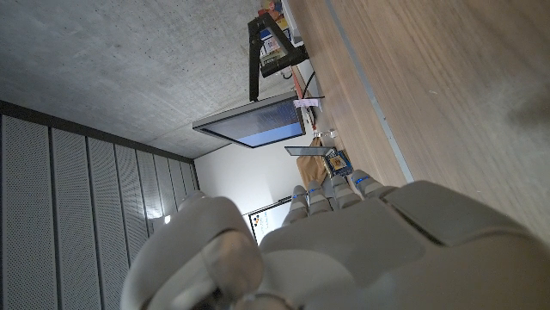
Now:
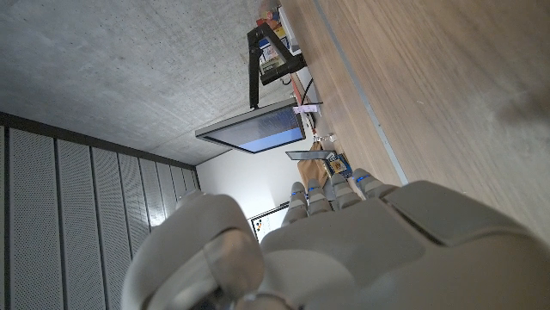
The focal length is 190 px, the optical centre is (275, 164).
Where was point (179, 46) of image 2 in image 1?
[177, 36]
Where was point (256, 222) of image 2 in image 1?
[254, 217]
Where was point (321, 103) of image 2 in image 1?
[323, 98]
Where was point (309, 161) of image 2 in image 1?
[309, 157]
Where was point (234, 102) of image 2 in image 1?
[233, 95]
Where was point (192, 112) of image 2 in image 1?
[190, 104]
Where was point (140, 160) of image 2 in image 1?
[137, 152]
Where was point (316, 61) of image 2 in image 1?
[319, 53]
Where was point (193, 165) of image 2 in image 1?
[191, 159]
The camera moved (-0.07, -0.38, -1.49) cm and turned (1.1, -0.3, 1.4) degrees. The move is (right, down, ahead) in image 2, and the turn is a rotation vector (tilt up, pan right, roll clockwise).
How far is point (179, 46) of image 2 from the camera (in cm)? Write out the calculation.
Same point in image 1: (177, 36)
Lens distortion: small, but non-square pixels can throw off triangulation
Depth ≈ 106.4 cm
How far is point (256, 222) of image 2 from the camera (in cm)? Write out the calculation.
Same point in image 1: (254, 217)
Lens distortion: small
With the camera's turn undone = (254, 217) rotated by (-1.1, 0.3, -1.4) degrees = (256, 221)
Parallax in y = 221 − 222 = -1 px, too small to triangulate
Depth ≈ 212.0 cm
